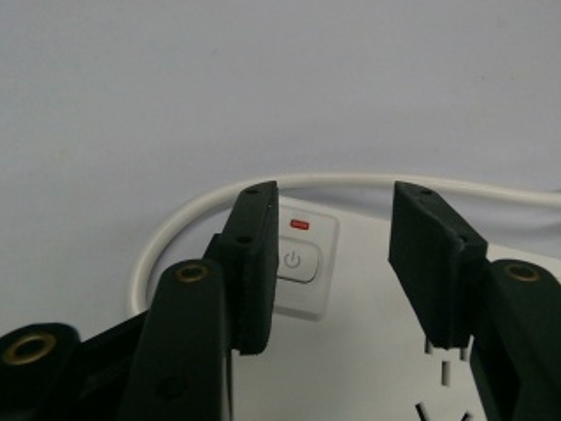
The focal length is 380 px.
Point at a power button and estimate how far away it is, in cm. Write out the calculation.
Location: (298, 251)
Edge pixels: (297, 281), (299, 241)
Size in pixels = sqrt((299 - 297)^2 + (281 - 241)^2) = 40 px
Actual size ≈ 1.4 cm
Distance = focal length * actual size / size in pixels = 380 * 1.4 / 40 = 13.3 cm
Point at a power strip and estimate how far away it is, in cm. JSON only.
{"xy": [347, 365], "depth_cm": 12.5}
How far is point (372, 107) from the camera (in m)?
0.20
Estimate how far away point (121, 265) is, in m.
0.15
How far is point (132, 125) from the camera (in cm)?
17.6
